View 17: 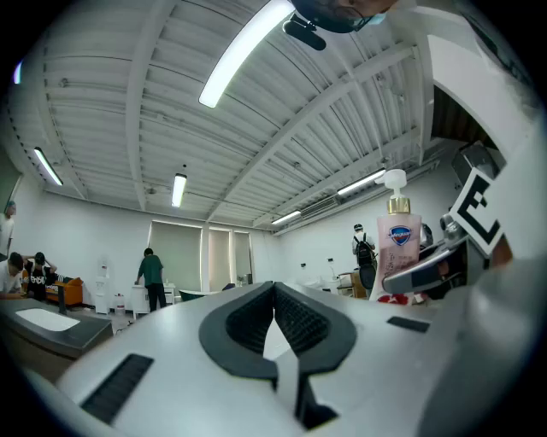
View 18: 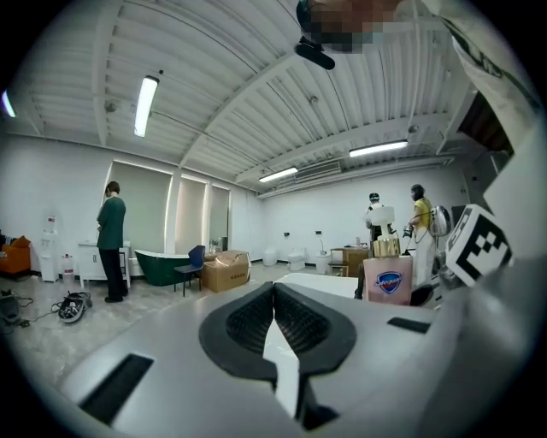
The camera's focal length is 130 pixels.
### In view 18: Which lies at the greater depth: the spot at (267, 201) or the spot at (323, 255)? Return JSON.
{"value": "spot at (267, 201)"}

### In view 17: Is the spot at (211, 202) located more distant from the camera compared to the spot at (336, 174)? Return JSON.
{"value": true}

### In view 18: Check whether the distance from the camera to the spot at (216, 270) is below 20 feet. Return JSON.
{"value": true}

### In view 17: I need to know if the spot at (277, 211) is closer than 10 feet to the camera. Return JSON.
{"value": false}

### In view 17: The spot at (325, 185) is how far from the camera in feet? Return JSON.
{"value_ft": 9.7}

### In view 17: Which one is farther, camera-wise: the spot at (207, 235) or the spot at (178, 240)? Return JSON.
{"value": "spot at (207, 235)"}

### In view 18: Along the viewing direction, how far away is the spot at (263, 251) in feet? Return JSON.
{"value_ft": 17.2}

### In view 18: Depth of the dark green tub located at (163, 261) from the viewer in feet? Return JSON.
{"value_ft": 6.6}

